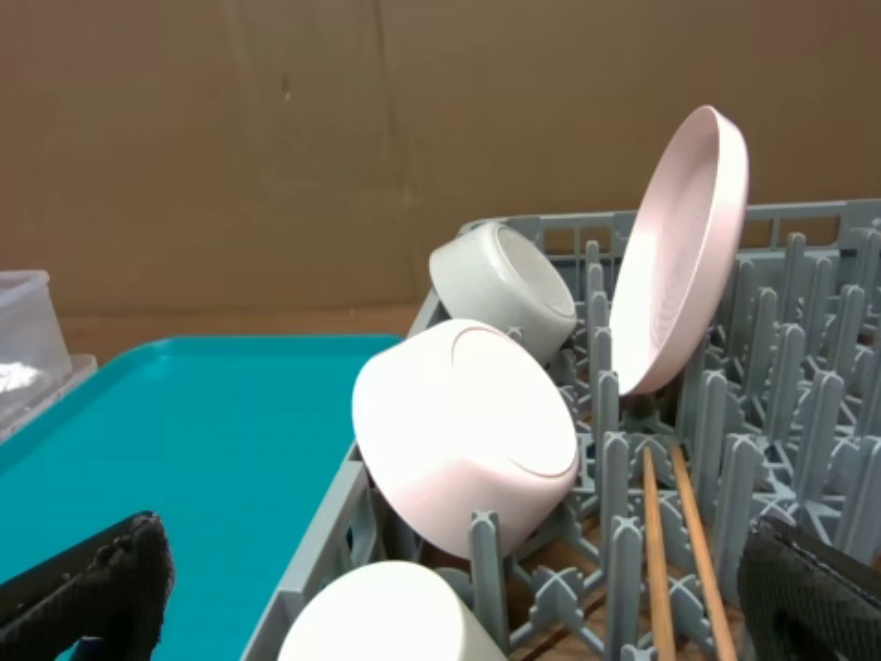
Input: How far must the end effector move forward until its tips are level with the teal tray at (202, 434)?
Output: Approximately 311 mm
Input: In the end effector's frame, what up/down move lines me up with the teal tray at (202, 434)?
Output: Down: 195 mm
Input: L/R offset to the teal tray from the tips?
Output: Left: 195 mm
